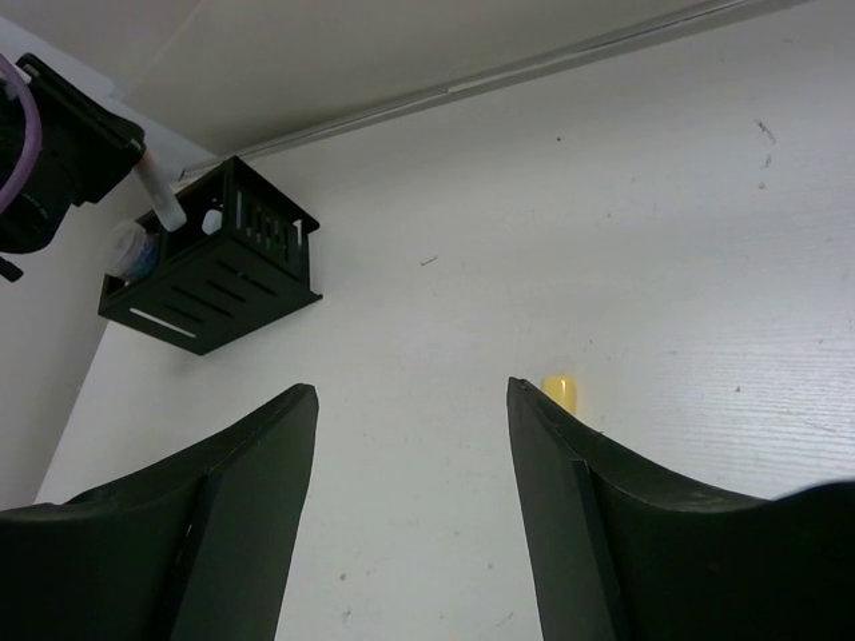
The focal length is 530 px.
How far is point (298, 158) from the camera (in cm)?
69.4
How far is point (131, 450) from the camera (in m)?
0.627
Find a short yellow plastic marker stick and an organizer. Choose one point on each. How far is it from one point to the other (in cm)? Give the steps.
Short yellow plastic marker stick: pixel (559, 387), depth ~ 37.4 cm
Organizer: pixel (215, 287), depth ~ 52.3 cm
Gap across the image ~ 31.5 cm
Depth gap = 52.3 - 37.4 = 14.9 cm
Straight-line distance = sqrt(gap across the image**2 + depth gap**2) = sqrt(31.5**2 + 14.9**2) = 34.8 cm
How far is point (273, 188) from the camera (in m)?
0.556
